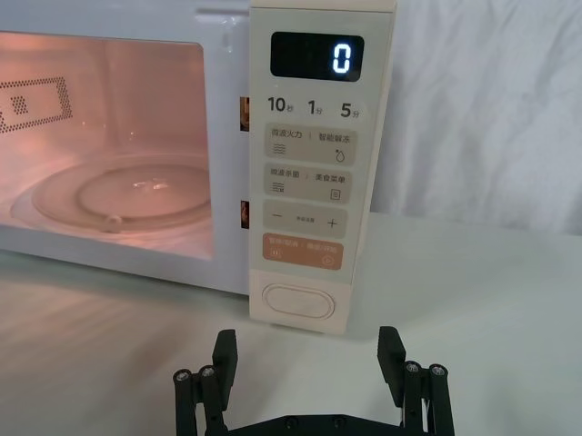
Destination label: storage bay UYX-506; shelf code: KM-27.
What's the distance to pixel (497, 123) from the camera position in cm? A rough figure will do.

54 cm.

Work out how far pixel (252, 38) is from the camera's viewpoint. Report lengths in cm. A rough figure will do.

About 20 cm.

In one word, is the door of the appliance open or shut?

Open

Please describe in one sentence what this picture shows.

A white microwave with its door open and its interior lit stands on a pale surface, with the two dark fingers of a gripper in the foreground.

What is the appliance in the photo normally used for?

Heating food

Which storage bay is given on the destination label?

UYX-506

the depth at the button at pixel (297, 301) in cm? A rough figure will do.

Roughly 28 cm.

